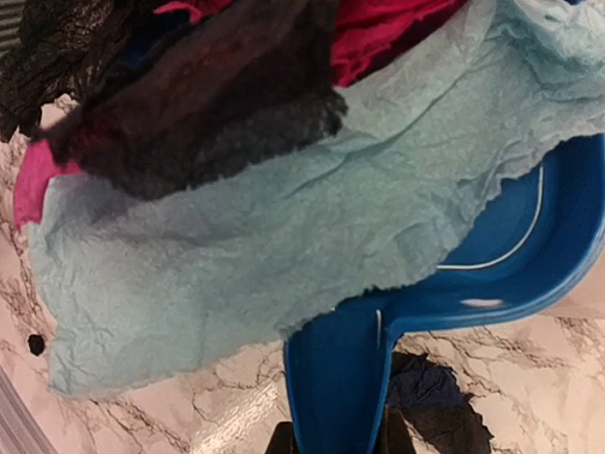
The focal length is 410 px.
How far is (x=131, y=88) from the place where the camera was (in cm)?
6.8

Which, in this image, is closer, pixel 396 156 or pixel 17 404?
pixel 396 156

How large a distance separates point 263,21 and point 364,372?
0.07m

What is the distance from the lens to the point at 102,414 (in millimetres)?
331

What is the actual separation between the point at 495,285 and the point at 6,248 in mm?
468

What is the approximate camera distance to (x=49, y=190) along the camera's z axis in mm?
74

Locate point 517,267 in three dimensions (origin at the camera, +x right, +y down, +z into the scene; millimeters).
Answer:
(48, 9, 83)

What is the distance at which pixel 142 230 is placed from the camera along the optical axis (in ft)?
0.24

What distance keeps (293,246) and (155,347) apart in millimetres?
34

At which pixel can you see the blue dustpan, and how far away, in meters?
(517, 245), 0.084 meters

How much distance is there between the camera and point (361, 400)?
0.08 m

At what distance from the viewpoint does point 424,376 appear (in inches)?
12.85

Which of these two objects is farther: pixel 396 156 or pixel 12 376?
pixel 12 376

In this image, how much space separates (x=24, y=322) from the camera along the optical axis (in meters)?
0.35

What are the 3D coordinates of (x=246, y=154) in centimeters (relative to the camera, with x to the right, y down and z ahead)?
(-0.9, -1.2, 6.7)

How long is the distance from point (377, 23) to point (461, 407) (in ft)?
1.12

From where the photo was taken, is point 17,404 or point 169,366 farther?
point 17,404

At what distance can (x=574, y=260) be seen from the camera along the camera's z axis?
0.07m
